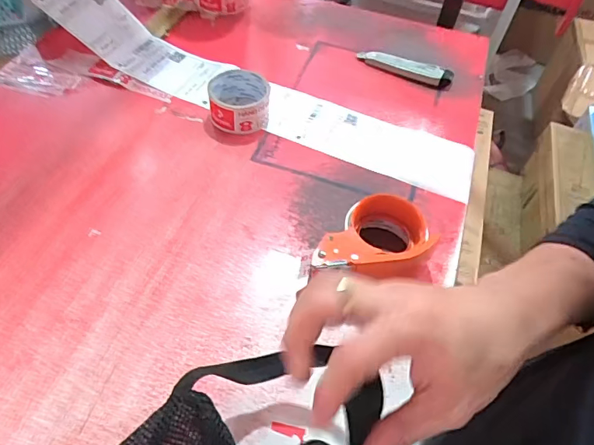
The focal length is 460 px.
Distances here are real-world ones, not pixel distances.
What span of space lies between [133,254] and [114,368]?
128 millimetres

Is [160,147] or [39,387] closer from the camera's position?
[39,387]

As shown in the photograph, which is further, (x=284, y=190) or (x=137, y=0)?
(x=137, y=0)

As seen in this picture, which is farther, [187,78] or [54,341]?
[187,78]

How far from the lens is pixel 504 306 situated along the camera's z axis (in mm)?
252

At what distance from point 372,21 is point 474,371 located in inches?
28.28

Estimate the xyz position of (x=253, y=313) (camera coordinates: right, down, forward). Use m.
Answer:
(-0.045, 0.095, 0.481)

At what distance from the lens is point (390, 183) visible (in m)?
0.606

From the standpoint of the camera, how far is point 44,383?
0.423 m

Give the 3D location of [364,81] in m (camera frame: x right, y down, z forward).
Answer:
(0.107, -0.225, 0.730)

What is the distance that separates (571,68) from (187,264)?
221.0 centimetres

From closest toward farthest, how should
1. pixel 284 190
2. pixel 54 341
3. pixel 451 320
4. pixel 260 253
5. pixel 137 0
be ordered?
pixel 451 320, pixel 54 341, pixel 260 253, pixel 284 190, pixel 137 0

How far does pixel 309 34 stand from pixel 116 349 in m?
0.588

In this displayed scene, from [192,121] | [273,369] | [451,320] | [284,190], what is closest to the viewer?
[451,320]

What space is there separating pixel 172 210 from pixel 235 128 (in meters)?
0.151

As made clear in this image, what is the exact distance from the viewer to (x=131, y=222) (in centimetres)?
53.8

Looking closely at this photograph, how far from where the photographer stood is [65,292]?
479 millimetres

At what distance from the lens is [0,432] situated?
39.6cm

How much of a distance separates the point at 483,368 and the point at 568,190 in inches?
34.11

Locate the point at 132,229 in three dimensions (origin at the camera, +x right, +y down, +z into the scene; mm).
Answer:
(-191, 8, 532)

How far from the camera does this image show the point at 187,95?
2.266ft

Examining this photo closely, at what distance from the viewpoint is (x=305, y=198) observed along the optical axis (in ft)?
1.881

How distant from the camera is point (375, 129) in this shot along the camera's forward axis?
2.212ft
